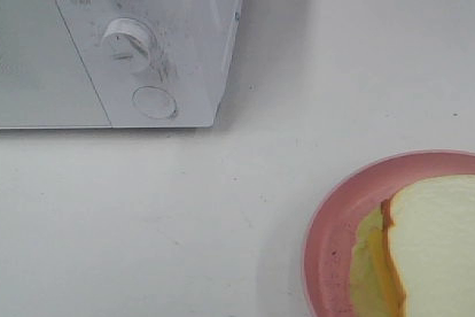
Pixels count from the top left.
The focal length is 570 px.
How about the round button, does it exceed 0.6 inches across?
Yes
